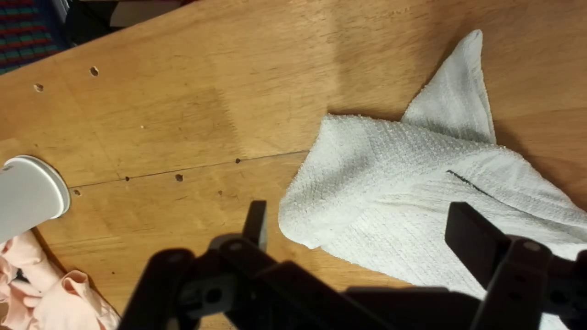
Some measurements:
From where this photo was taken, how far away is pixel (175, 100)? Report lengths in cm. 31.9
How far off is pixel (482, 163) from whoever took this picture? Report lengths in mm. 251
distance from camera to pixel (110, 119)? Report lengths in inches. 13.9
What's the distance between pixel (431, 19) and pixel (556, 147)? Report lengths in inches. 5.3
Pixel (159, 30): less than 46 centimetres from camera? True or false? True.
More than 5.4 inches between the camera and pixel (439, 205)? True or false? True.
